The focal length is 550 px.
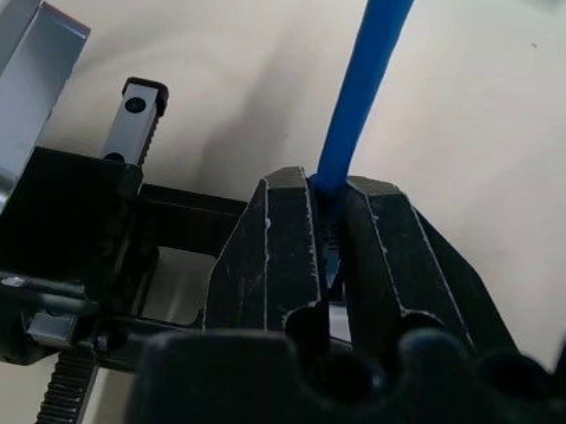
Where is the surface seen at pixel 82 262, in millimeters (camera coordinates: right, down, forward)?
(-48, 12, 133)

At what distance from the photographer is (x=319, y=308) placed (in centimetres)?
6.9

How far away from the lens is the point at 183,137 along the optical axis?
0.676ft

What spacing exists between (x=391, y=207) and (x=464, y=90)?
12.9cm

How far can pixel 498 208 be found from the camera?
178mm

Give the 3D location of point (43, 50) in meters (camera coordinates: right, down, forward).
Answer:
(-0.046, -0.031, 0.103)

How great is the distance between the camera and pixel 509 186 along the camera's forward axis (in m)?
0.181

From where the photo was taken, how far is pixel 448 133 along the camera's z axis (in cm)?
19.2

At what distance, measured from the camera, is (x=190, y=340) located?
62 millimetres

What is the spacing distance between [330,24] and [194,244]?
4.32 inches

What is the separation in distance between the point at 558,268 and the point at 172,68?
0.160 m

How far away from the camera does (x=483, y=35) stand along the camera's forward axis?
20.8cm

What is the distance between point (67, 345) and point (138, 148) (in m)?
0.058

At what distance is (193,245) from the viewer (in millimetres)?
176

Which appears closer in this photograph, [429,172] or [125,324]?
[125,324]

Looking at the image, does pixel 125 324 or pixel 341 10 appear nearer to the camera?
pixel 125 324

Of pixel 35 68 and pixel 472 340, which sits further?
pixel 35 68

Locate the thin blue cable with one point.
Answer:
(380, 54)
